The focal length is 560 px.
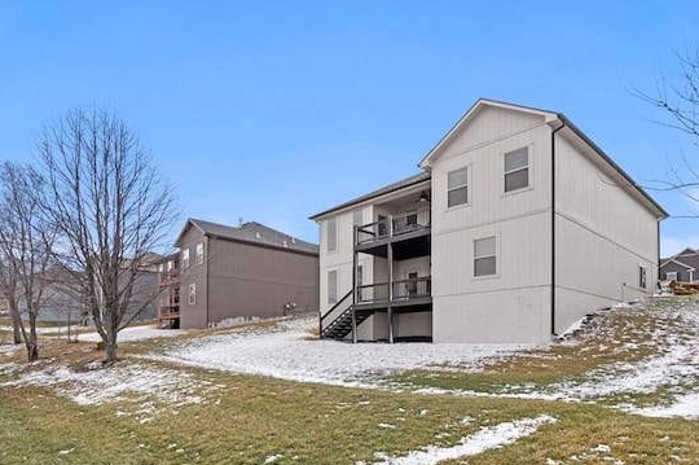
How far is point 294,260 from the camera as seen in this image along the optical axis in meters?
40.0

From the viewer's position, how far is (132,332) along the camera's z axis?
121 feet

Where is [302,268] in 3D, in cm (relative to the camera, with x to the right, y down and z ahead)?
(-339, 261, 4044)

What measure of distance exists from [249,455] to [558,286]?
11882 millimetres

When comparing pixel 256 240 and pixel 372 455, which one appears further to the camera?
pixel 256 240

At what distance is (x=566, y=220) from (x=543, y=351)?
14.8ft

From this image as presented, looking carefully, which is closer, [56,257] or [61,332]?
[56,257]

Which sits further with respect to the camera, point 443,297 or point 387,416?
point 443,297

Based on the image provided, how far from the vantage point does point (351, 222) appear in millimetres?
25272

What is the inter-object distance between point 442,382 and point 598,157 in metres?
11.5

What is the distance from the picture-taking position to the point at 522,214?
1698 centimetres

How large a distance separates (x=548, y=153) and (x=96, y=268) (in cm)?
1514

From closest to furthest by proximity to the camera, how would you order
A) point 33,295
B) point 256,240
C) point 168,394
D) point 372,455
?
point 372,455
point 168,394
point 33,295
point 256,240

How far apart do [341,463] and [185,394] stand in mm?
6095

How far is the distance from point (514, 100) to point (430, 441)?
13.1 metres

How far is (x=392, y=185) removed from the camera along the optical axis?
79.9 ft

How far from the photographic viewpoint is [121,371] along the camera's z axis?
1656 cm

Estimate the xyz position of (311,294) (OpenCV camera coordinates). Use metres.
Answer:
(-2.76, 4.51, 40.78)

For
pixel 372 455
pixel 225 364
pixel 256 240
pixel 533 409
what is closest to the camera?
pixel 372 455

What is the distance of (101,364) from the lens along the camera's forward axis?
60.2 feet

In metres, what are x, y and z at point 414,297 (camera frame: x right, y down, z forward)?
(2.50, 2.46, 21.16)

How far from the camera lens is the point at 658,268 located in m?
26.4

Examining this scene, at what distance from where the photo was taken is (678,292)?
24.7m
